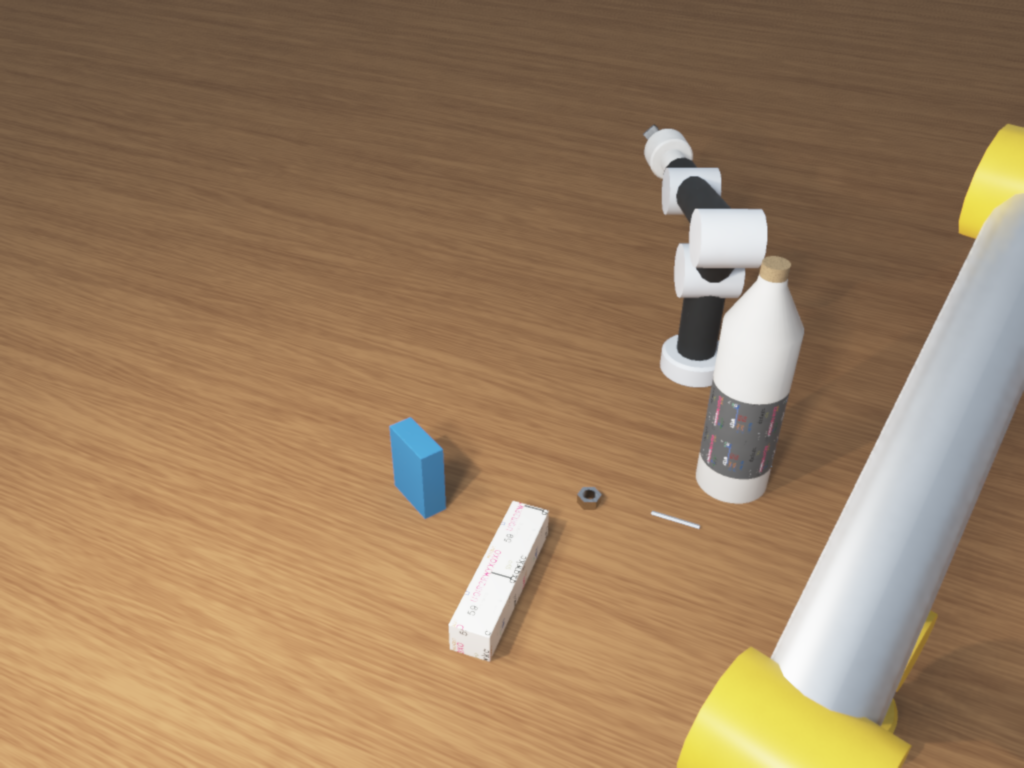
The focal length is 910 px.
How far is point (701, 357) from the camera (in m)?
1.294
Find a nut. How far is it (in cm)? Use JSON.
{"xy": [589, 494], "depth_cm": 112.0}
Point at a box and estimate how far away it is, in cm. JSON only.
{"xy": [498, 582], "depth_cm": 96.2}
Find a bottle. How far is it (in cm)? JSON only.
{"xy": [750, 387], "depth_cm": 101.4}
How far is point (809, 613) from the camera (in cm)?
45.6
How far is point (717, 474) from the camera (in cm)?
110.4
